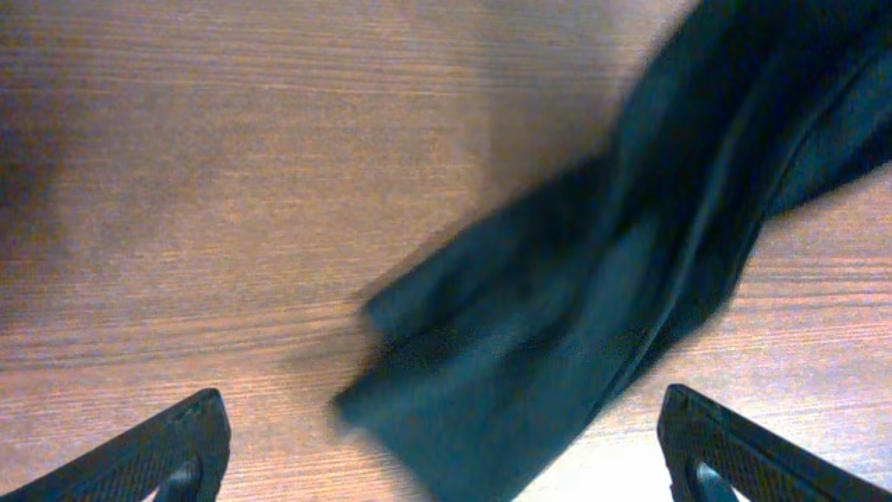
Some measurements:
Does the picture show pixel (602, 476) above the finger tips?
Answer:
No.
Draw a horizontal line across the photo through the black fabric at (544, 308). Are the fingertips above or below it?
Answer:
The fingertips appear below the black fabric at (544, 308) in the photo.
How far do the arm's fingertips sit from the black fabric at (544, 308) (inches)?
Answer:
Around 7.6 inches to the black fabric.
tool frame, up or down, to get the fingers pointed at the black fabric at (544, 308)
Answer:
Go down.
